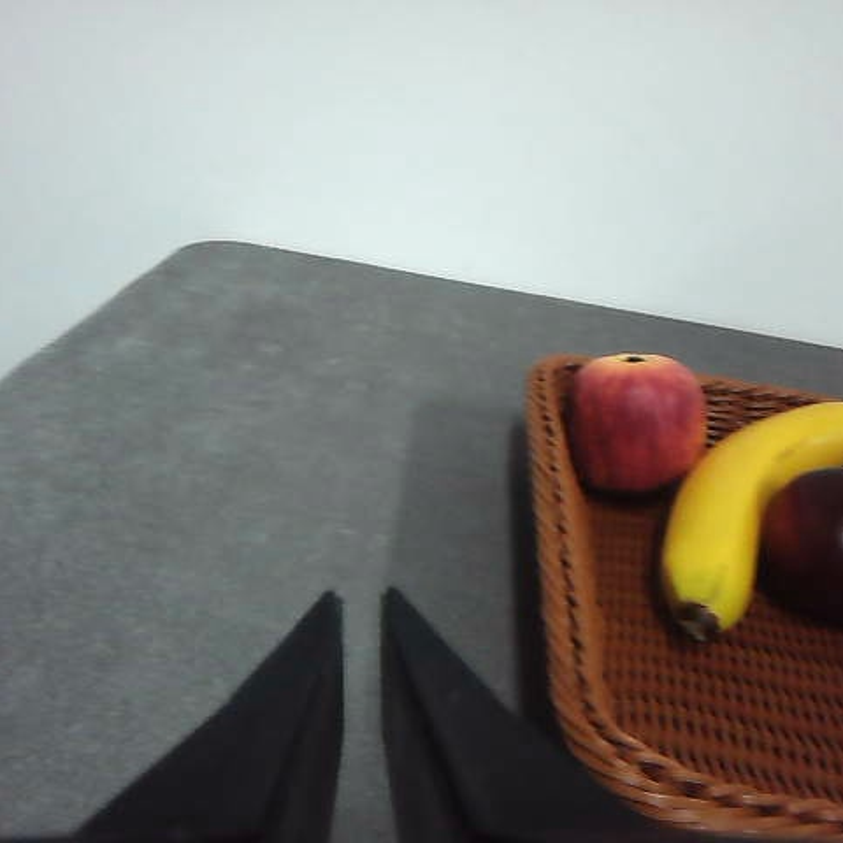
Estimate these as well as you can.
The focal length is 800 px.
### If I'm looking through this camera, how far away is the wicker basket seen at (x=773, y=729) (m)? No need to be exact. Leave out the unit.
0.31

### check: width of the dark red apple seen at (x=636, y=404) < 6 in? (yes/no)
yes

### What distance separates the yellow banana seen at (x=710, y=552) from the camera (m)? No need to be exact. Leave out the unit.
0.34

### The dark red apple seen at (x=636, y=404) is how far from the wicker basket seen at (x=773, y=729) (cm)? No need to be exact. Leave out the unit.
16

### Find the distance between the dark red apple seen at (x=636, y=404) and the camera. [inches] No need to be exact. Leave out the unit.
16

